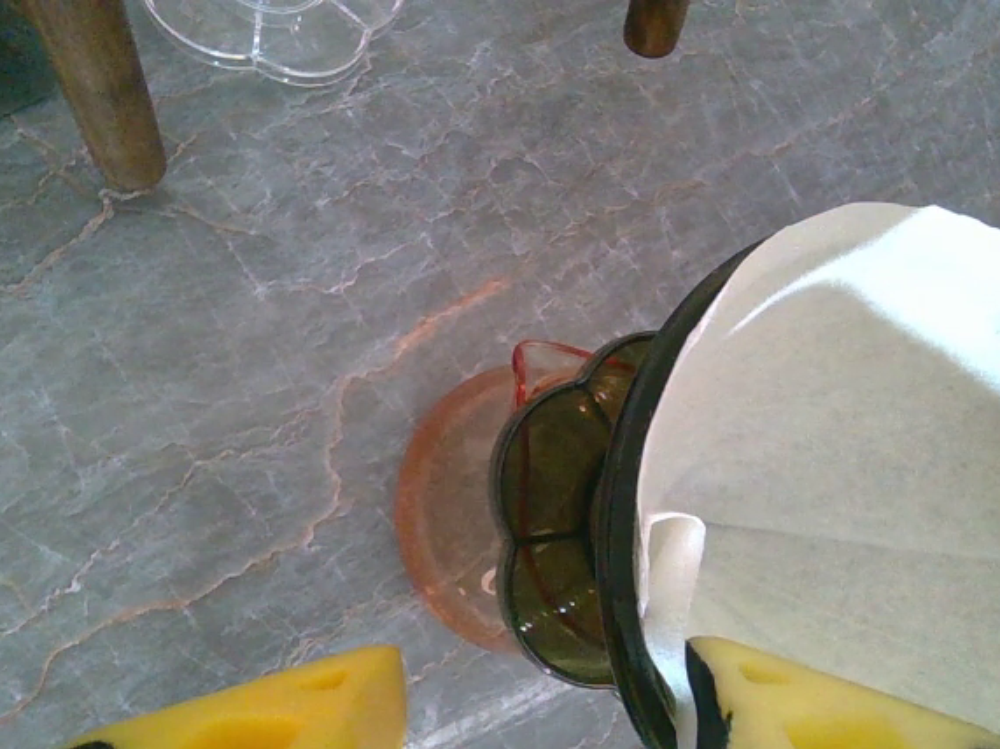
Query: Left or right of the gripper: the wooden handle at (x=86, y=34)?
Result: left
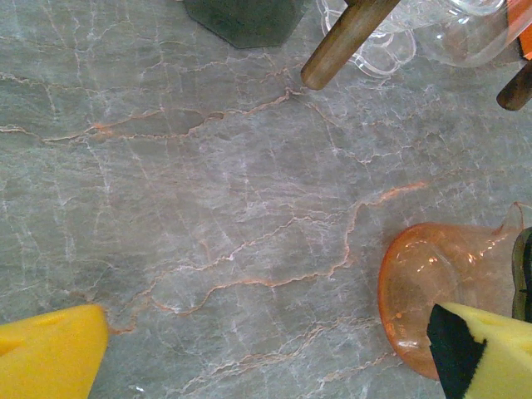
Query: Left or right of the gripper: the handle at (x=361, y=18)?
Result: right
